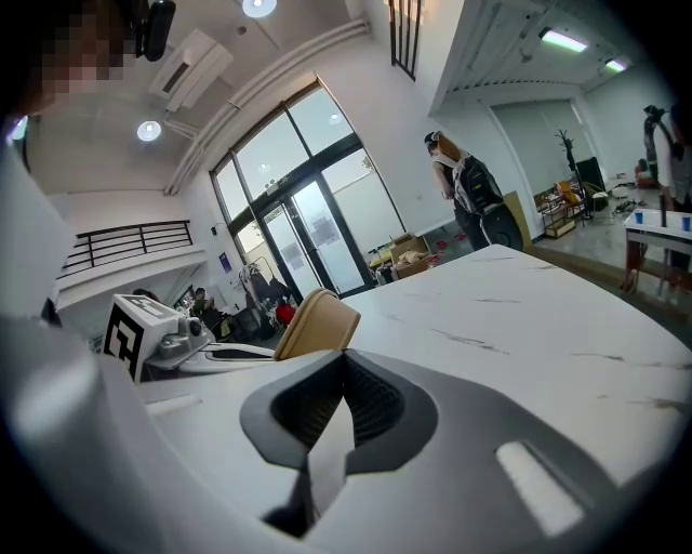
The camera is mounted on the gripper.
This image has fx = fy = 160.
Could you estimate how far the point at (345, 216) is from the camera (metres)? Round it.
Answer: ~2.9 m
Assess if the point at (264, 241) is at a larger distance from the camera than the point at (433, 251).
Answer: yes
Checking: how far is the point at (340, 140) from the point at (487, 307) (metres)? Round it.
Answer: ~3.3 m
